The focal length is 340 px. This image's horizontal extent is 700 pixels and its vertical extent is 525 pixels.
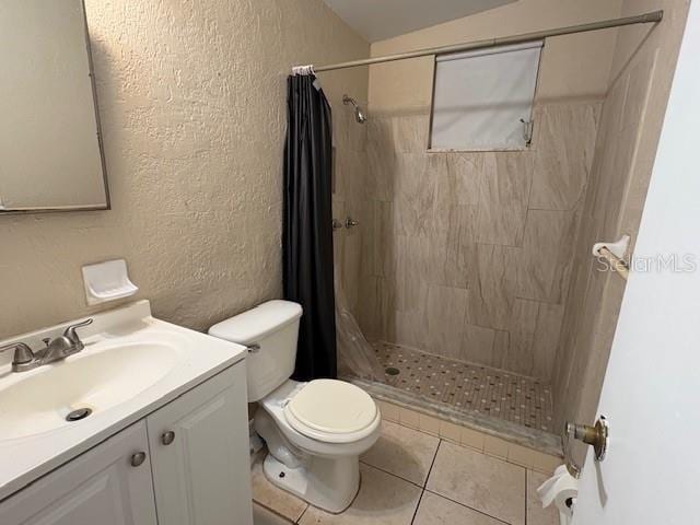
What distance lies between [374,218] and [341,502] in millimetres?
1801

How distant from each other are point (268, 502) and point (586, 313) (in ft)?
5.33

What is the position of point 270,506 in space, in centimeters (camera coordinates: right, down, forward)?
(-34, 104, 143)

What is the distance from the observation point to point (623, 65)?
58.1 inches

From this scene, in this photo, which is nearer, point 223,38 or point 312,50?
point 223,38

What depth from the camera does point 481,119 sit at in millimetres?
2168

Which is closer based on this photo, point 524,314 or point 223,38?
point 223,38

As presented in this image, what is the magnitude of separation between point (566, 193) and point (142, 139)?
2.16m

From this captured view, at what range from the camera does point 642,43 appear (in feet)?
4.00

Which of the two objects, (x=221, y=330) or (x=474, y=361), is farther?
(x=474, y=361)

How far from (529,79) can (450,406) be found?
1974 millimetres

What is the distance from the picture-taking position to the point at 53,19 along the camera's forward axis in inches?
34.9

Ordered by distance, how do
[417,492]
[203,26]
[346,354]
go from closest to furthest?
[203,26] < [417,492] < [346,354]

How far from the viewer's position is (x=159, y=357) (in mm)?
1018

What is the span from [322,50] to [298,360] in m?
1.72

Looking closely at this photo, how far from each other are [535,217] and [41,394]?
94.1 inches

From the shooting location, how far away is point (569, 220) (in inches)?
79.9

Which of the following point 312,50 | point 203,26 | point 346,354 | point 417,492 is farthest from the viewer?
point 346,354

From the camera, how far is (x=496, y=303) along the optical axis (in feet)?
7.59

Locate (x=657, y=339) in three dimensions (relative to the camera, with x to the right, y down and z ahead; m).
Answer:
(0.38, 0.10, 0.42)

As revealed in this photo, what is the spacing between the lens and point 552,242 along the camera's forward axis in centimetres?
209

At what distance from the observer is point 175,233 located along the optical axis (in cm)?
125

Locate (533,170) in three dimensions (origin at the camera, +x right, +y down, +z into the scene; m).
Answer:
(1.12, -0.56, 2.05)
